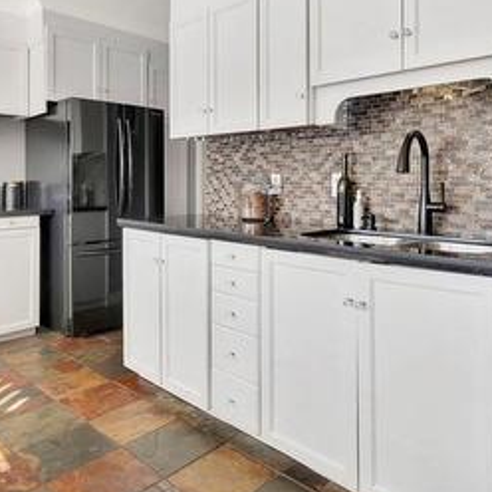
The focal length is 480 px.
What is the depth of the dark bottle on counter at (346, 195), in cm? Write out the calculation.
Opposite edges: (345, 152), (345, 229)
Actual size ≈ 37.1 cm
Size in the image = 229 - 152 = 77 px
Distance = focal length * actual size / size in the image = 480 * 37.1 / 77 = 231.3 cm
